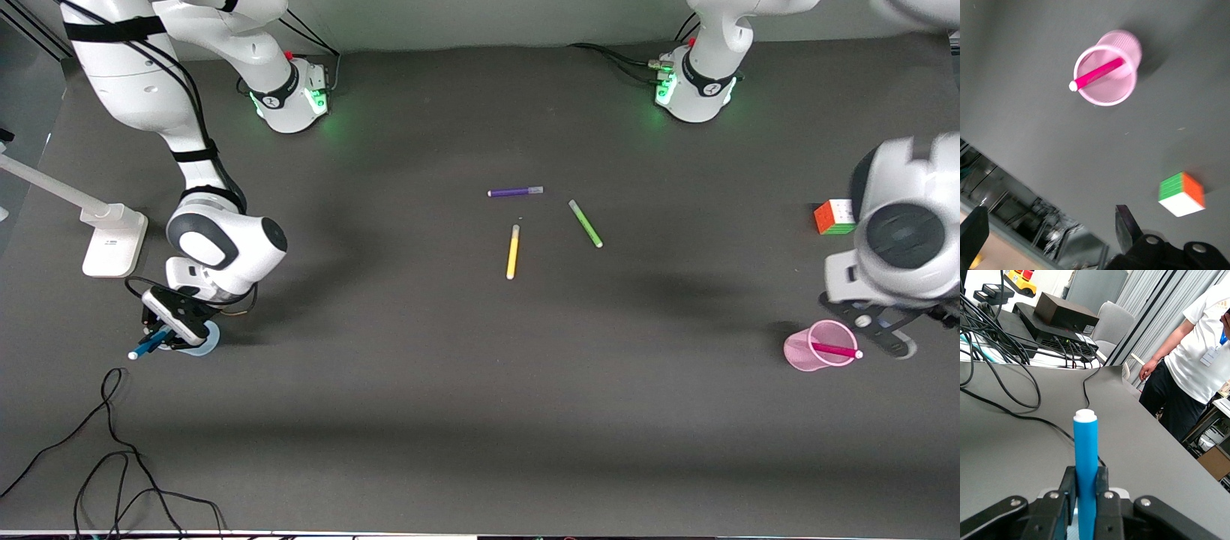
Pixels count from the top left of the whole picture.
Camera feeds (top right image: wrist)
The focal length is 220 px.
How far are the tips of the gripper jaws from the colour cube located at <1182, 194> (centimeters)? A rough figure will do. It measures 37 cm.
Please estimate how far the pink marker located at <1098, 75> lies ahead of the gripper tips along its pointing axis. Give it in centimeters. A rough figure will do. 17 cm.
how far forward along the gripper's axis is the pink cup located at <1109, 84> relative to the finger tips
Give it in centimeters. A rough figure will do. 22 cm forward.
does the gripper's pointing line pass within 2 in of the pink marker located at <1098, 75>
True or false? False.
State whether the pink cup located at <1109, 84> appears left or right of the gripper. Right, I think.
